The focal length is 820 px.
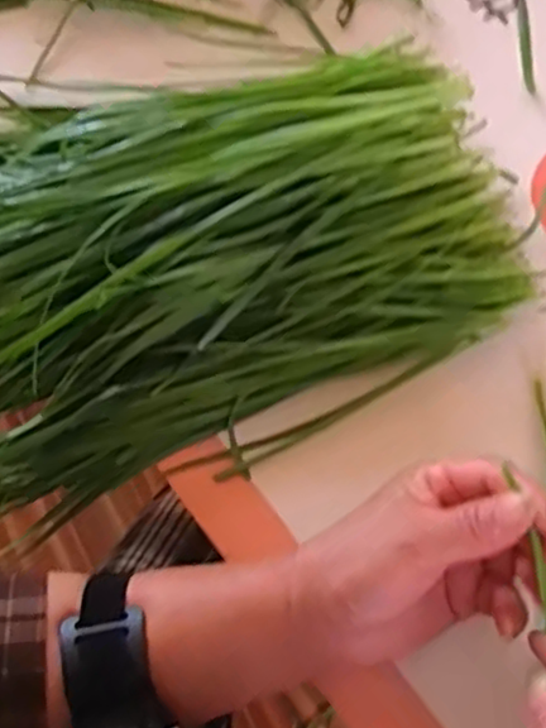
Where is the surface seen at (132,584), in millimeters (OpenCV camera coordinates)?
(-63, 98, 366)

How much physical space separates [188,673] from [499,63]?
0.41m

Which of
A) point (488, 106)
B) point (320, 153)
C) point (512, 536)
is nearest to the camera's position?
point (512, 536)

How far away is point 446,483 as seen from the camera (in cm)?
35.2

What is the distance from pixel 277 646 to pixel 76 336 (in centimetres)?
18.4

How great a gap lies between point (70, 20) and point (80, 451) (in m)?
0.30

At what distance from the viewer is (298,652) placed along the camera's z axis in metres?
0.35

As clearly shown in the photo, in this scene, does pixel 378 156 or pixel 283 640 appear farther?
pixel 378 156

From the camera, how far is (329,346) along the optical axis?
16.55 inches

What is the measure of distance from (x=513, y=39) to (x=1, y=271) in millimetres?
359

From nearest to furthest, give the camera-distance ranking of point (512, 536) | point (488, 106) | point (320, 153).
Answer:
point (512, 536)
point (320, 153)
point (488, 106)

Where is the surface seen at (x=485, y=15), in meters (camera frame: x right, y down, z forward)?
(0.141, -0.231, 0.541)

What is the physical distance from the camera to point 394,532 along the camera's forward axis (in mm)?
346

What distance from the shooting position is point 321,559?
1.171ft

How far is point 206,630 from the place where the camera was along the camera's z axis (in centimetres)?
34.8

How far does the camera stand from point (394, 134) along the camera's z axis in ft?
1.34

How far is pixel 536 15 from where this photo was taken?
1.776 ft

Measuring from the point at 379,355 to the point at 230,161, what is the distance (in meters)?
0.13

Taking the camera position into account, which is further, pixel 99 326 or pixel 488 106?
pixel 488 106

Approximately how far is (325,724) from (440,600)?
28.33 inches

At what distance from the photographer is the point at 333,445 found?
1.396ft

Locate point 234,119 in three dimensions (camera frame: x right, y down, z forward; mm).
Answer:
(-21, -130, 429)

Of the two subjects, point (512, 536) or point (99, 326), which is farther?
point (99, 326)
